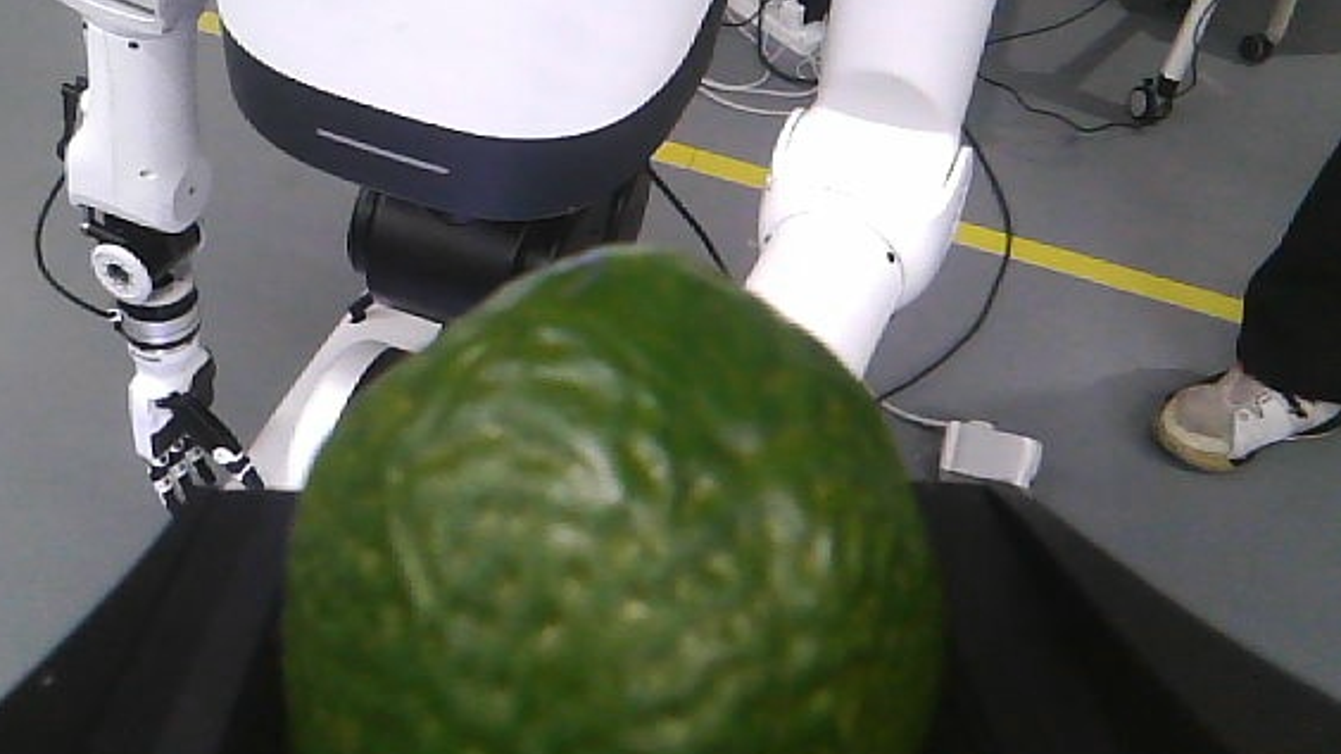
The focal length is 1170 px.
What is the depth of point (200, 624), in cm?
9.0
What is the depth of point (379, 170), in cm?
63.6
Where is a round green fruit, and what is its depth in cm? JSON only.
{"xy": [612, 617], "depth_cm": 7.7}
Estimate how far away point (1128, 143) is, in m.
2.20
